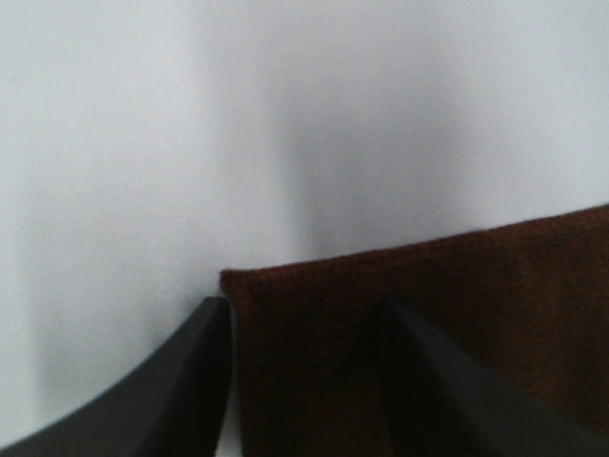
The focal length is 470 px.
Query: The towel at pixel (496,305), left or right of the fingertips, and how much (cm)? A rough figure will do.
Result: right by 5
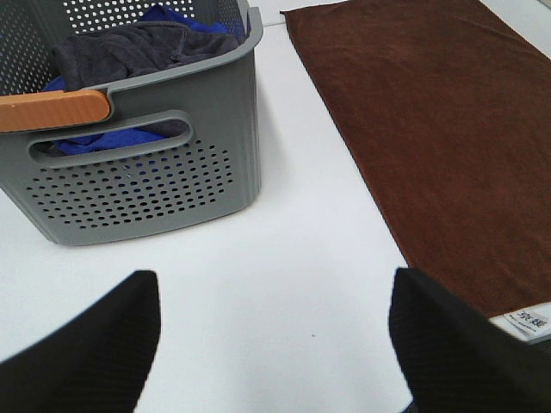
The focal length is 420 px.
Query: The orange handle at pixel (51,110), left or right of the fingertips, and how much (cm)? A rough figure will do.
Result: left by 14
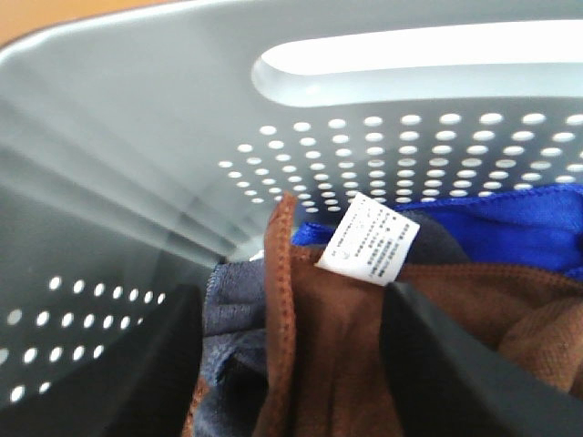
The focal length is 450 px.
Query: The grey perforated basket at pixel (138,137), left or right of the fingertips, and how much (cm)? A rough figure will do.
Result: left by 4
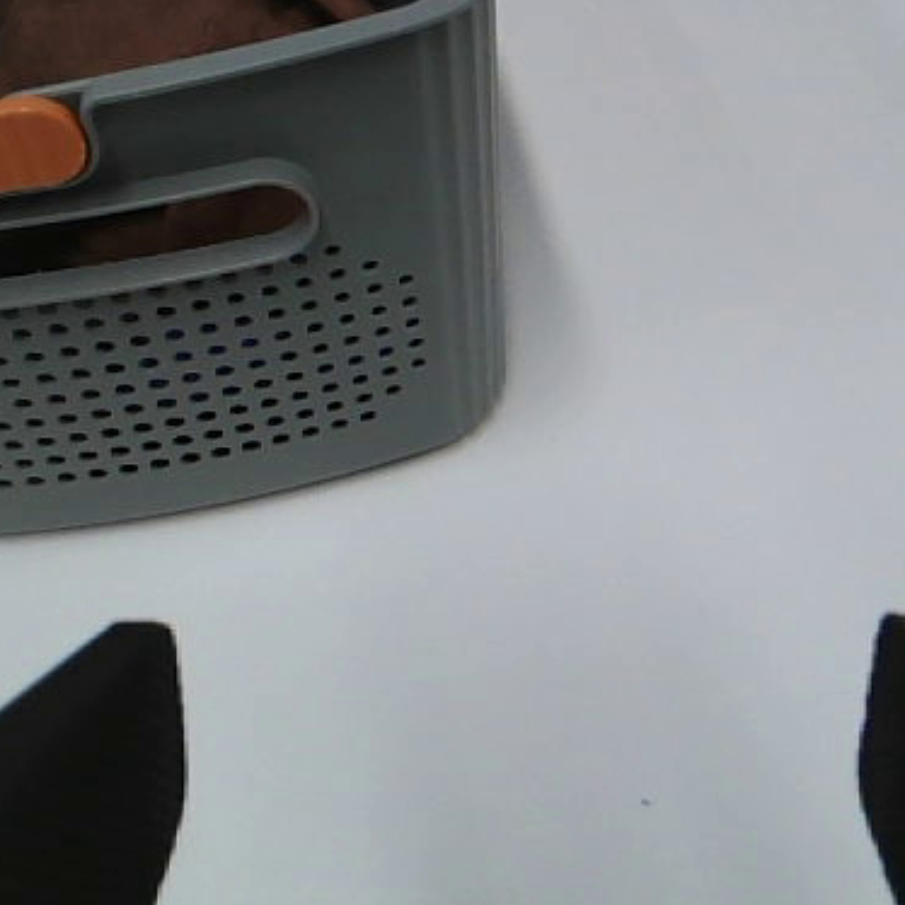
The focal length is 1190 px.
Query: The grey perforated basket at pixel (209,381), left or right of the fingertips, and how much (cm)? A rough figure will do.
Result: left by 9
